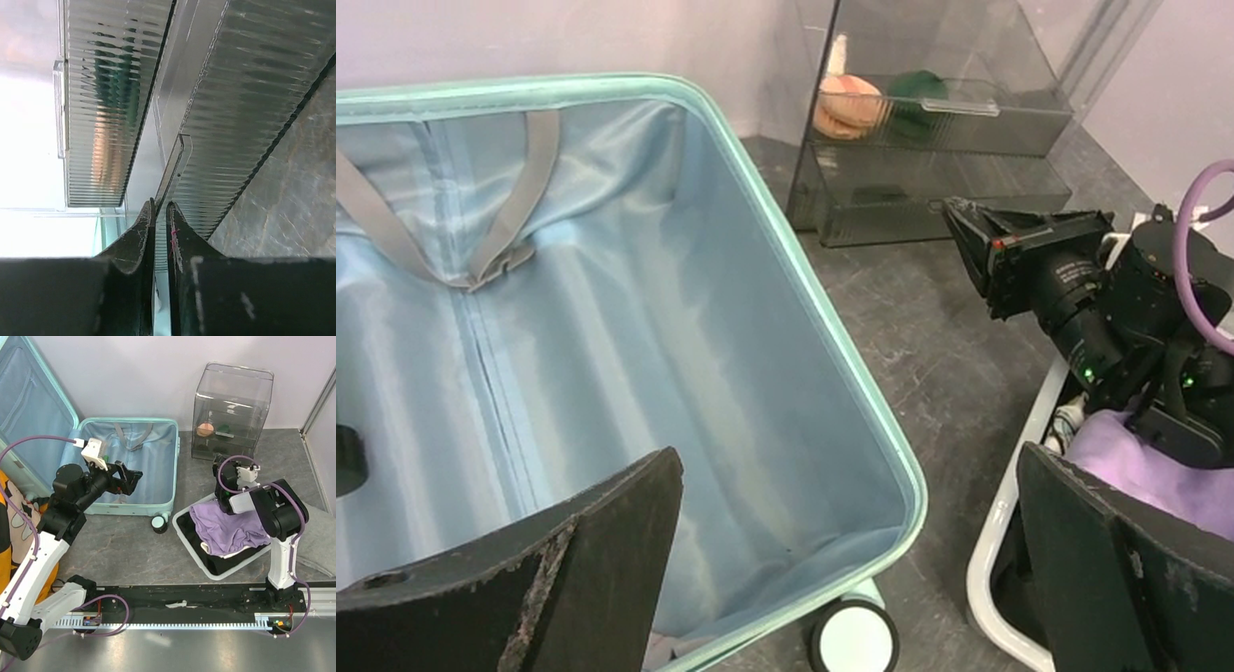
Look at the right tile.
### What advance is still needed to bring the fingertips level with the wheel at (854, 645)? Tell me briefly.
4.0cm.

